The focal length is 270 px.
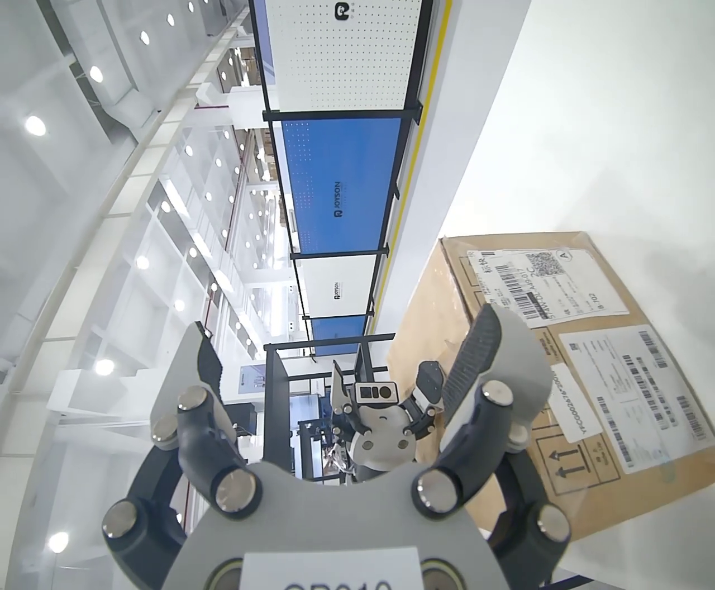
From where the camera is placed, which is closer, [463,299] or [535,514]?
[535,514]

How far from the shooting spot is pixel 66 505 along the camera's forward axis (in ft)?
8.003

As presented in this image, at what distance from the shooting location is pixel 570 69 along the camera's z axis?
0.815 feet

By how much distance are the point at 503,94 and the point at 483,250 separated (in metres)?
0.275

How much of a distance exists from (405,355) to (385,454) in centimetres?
14.1

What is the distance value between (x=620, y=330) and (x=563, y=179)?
17.3 cm

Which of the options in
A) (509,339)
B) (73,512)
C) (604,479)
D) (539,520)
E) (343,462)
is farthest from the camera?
(73,512)

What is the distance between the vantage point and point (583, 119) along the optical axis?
247mm

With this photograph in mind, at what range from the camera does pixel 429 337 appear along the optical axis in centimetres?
30.4

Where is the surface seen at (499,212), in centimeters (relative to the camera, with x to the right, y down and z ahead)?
(22.9, -12.0, 39.8)

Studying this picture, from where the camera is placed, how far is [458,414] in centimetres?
7.9

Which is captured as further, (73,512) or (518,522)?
(73,512)

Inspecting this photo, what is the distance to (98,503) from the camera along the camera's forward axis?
9.207 feet

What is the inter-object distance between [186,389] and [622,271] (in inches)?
13.51

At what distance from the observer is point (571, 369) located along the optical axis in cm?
19.3

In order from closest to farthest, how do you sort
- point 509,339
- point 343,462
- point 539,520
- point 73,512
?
point 539,520 → point 509,339 → point 343,462 → point 73,512

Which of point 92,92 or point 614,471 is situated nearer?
point 614,471

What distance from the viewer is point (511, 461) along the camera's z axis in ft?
0.248

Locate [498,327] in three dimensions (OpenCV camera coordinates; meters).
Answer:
(0.047, 0.011, 0.084)

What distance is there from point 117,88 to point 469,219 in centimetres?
520.4

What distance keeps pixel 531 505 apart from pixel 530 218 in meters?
0.365

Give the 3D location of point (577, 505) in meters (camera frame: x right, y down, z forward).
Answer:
(0.139, 0.129, 0.149)

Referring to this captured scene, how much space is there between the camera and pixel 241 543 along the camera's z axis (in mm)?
51
